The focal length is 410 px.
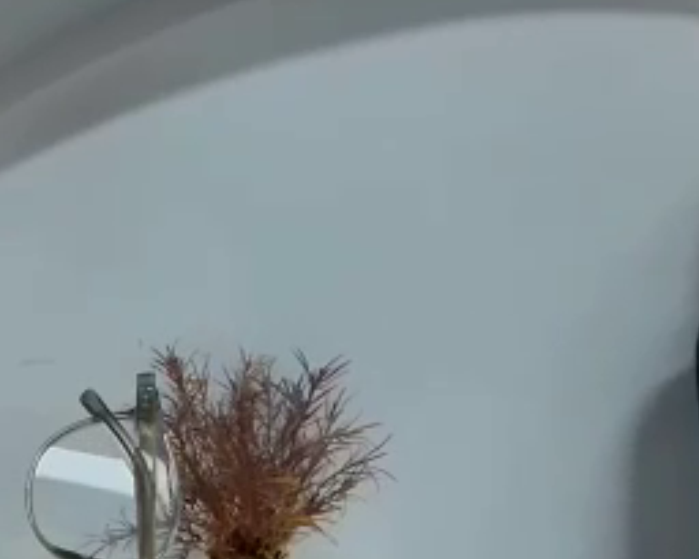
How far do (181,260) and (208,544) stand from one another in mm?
288

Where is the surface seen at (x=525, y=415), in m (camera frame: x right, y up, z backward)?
(0.182, -0.127, -0.423)

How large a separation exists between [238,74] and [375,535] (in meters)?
0.51

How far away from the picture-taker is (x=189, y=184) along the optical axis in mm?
417

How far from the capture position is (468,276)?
424 millimetres

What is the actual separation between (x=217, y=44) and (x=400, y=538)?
0.57 m

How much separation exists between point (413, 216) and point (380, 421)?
0.656 ft

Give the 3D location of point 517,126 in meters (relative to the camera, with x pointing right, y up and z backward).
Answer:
(0.169, 0.148, -0.429)

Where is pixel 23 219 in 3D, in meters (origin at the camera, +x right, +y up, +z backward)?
(-0.391, 0.095, -0.407)

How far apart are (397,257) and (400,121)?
0.13 meters

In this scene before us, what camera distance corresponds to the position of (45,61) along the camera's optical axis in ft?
1.36

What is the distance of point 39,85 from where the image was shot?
0.41 metres

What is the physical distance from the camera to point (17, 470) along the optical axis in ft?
1.30

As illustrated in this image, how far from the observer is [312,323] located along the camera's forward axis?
418 mm

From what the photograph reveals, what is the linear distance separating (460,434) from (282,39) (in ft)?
1.43

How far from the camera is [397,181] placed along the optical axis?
0.42 meters

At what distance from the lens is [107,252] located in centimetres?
41.2

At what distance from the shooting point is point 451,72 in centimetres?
42.9
